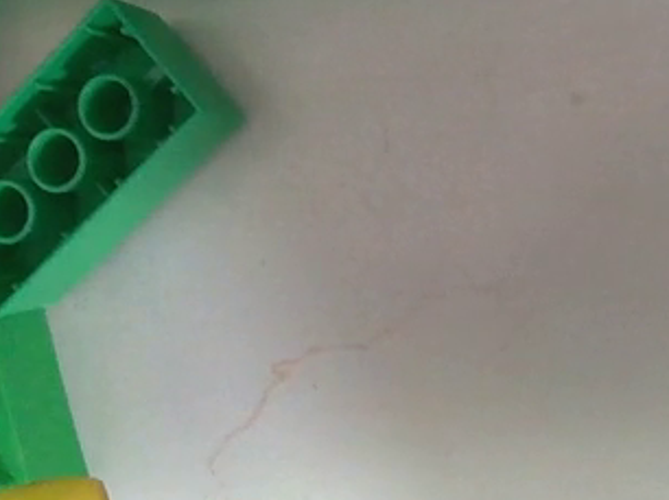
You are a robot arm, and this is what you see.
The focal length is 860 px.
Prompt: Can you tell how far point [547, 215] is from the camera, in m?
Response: 0.175 m.

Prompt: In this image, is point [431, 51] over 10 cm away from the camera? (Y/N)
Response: Y.

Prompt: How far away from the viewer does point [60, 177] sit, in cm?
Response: 18.9 cm.

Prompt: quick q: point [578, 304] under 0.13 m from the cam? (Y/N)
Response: N.

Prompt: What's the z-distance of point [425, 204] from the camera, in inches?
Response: 7.2 in.

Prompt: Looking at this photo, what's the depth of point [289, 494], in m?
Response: 0.199 m.

